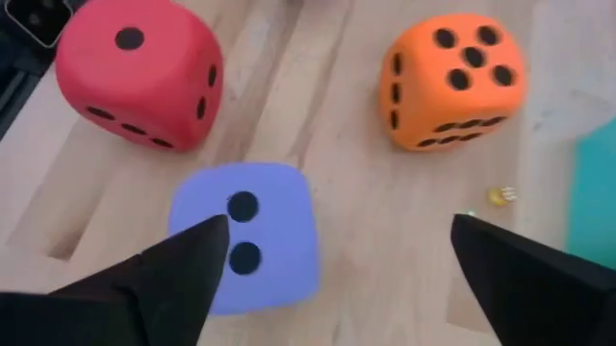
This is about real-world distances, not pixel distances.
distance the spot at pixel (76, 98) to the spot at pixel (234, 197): 4 inches.
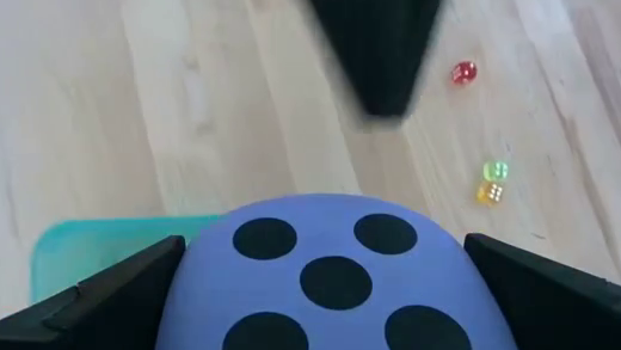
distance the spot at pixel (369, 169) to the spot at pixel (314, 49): 4 inches.
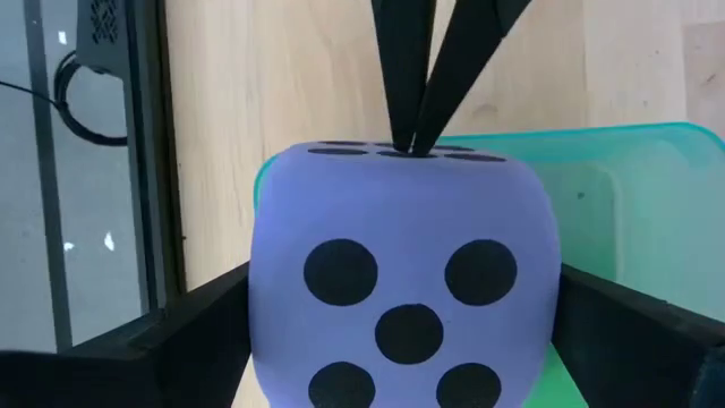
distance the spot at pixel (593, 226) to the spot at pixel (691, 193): 2 inches.
